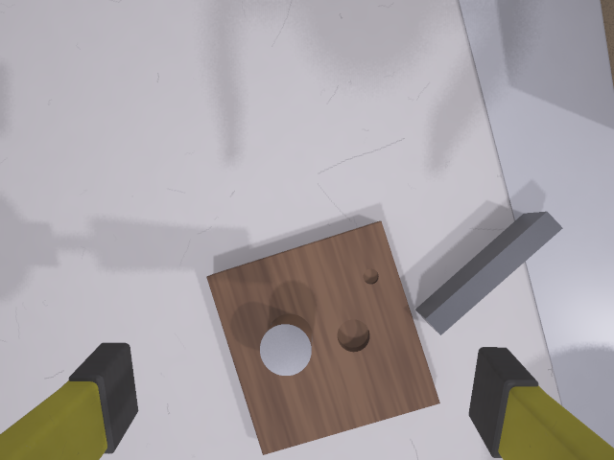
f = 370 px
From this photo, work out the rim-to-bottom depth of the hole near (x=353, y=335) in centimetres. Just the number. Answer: 0.7
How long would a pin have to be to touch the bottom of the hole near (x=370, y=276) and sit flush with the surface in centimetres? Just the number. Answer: 0.4
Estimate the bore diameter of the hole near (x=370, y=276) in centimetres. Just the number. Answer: 0.8
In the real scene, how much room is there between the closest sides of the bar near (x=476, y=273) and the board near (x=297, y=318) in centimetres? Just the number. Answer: 0.4
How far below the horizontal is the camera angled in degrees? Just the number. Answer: 87
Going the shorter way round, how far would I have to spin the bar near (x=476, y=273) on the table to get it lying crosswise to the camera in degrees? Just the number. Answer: 42
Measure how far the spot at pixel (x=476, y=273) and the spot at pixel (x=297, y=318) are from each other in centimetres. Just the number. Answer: 9.6
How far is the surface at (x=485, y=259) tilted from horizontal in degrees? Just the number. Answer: 89
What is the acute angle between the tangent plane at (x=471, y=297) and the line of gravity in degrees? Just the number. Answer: 90
